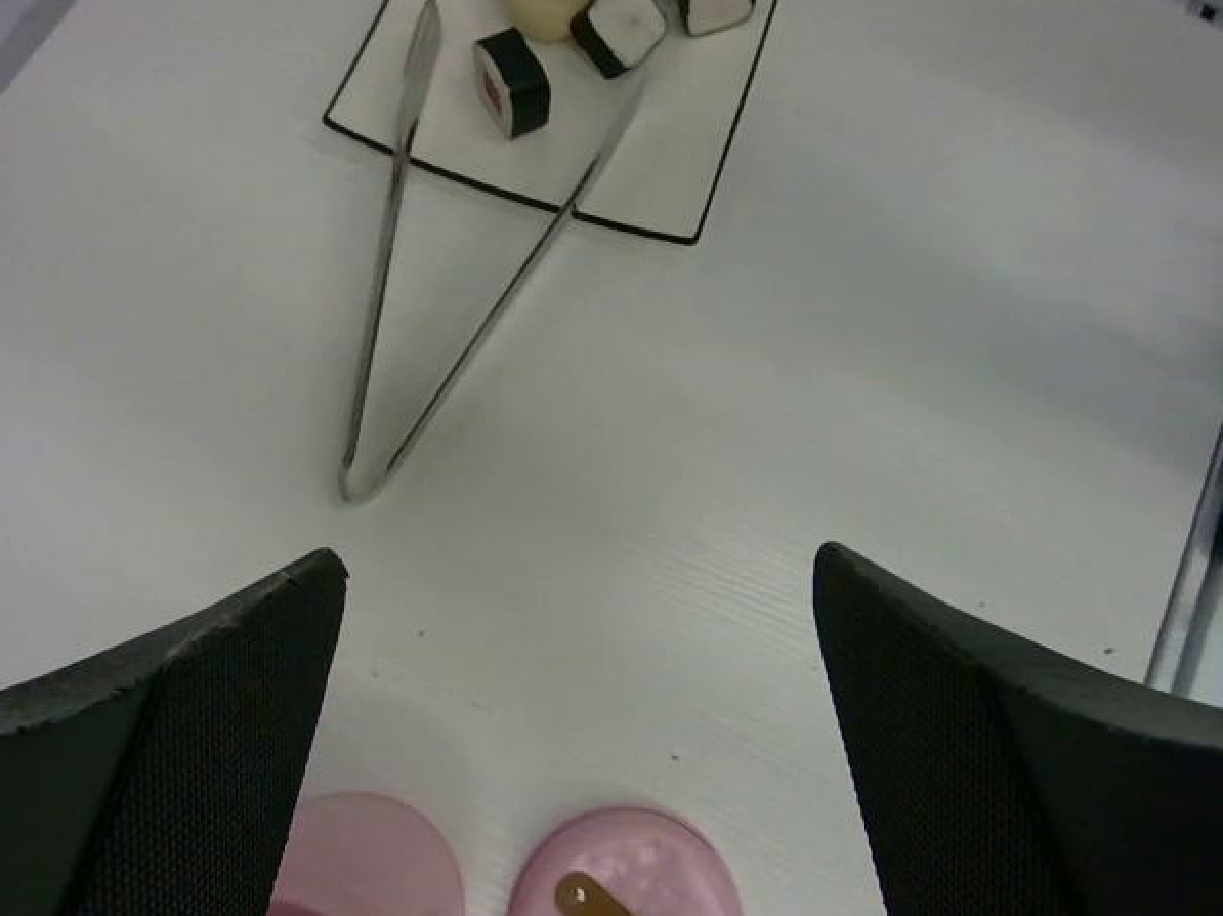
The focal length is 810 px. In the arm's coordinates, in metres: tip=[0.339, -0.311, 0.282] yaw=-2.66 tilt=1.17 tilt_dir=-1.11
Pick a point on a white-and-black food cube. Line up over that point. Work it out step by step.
White-and-black food cube: pixel (511, 72)
Spot straight below the gripper: (555, 652)
Gap right in the picture: about -0.025 m
Gap up in the picture: about 0.289 m
Picture right, in the arm's axes = (cos(yaw), sin(yaw)) = (cos(-2.66), sin(-2.66)) = (-0.886, -0.463)
Picture up, in the arm's axes = (-sin(yaw), cos(yaw)) = (0.463, -0.886)
Move = gap right * picture right + gap up * picture up = -0.025 * (-0.886, -0.463) + 0.289 * (0.463, -0.886) = (0.156, -0.244) m
New position = tip + move = (0.339, -0.311) + (0.156, -0.244) = (0.495, -0.555) m
Length of the move = sqrt(0.156^2 + (-0.244)^2) = 0.290 m
Lined up already (within 0.02 m)? 0.290 >= 0.02, so no
